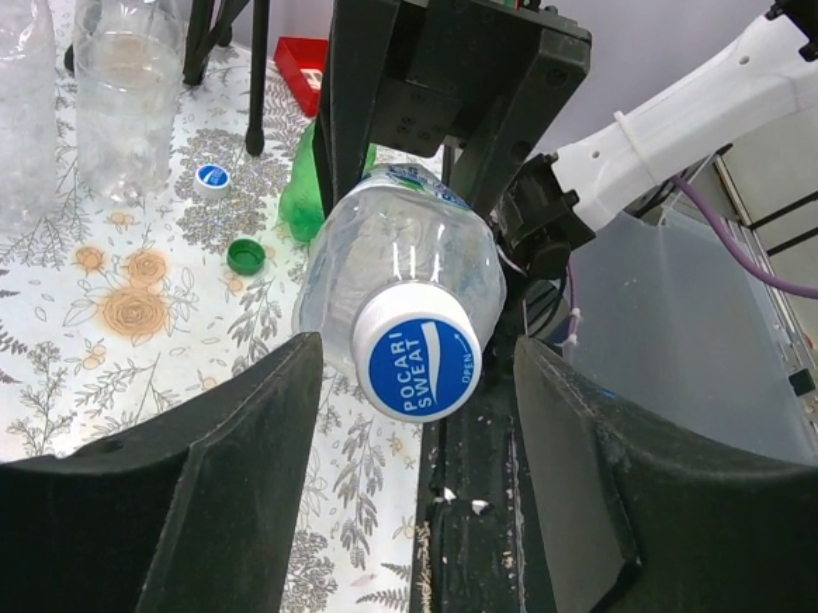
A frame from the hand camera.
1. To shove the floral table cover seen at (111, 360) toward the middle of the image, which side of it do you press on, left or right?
Left.
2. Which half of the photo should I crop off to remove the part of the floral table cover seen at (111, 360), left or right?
Left.
